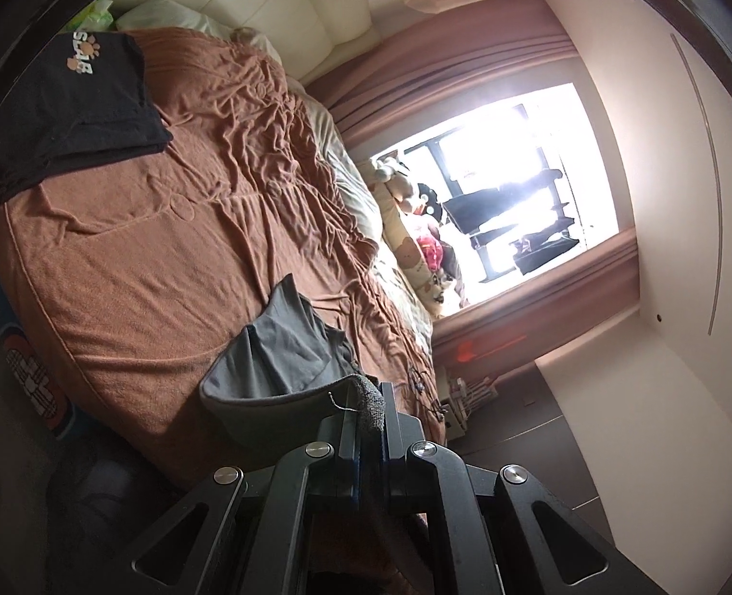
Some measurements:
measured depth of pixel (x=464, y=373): 2.21 m.
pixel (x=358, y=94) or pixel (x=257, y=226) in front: Pixel (x=257, y=226).
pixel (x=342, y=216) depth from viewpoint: 1.11 m.
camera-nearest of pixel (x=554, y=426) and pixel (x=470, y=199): Pixel (x=554, y=426).
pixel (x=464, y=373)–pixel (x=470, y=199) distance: 1.38 m.
